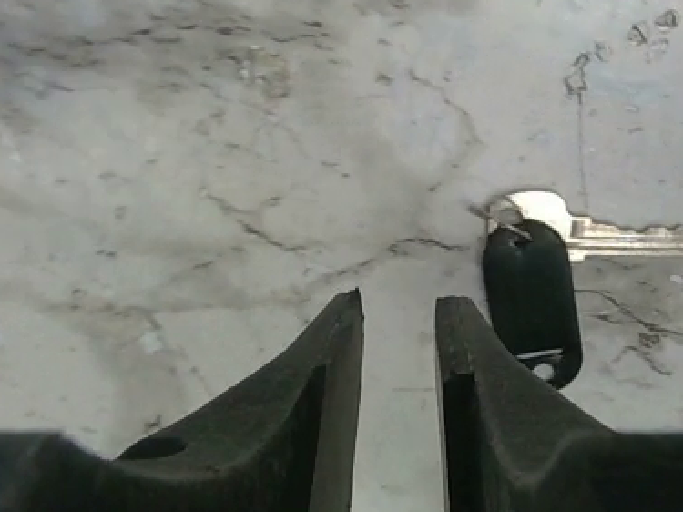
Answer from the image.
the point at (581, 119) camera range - 6.5 inches.
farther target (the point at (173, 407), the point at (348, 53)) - The point at (173, 407).
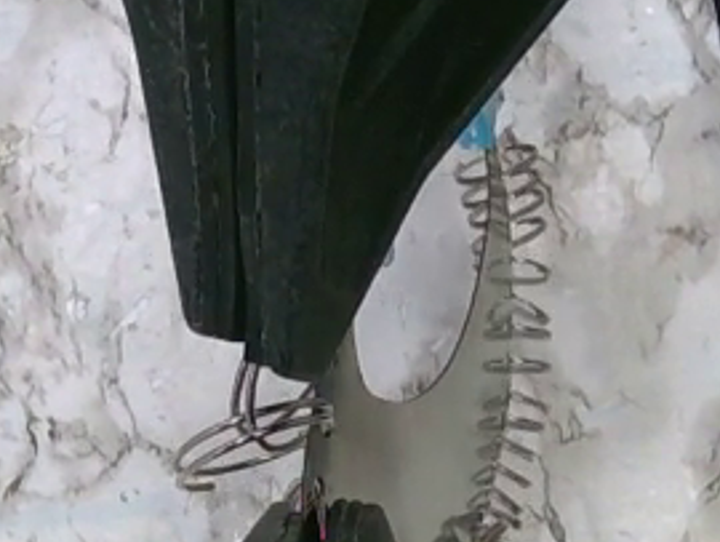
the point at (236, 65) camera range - 4.1 inches.
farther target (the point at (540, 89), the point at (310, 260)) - The point at (540, 89).
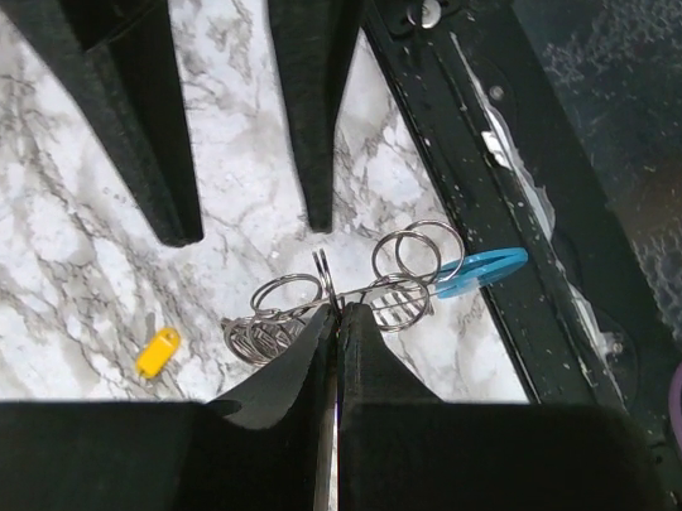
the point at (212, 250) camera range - 17.6 inches.
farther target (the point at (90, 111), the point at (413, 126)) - The point at (413, 126).
